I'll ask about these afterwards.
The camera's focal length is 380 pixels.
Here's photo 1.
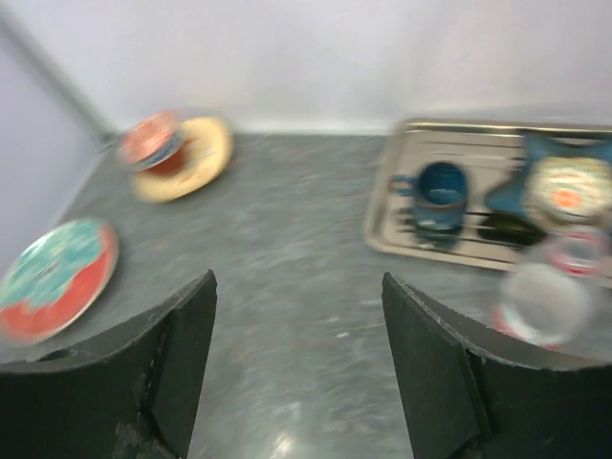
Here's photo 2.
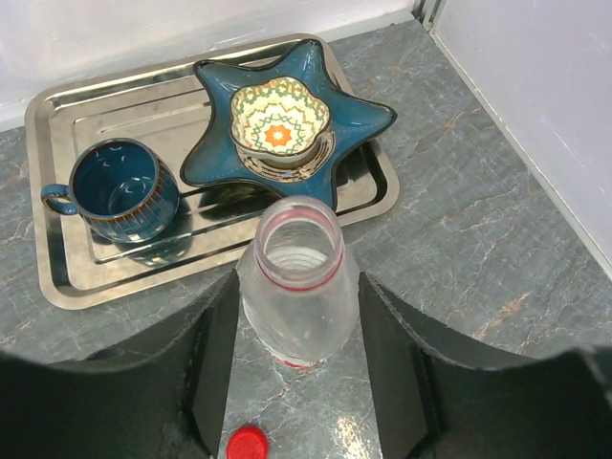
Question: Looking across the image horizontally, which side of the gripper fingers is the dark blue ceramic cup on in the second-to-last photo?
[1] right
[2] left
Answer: [1]

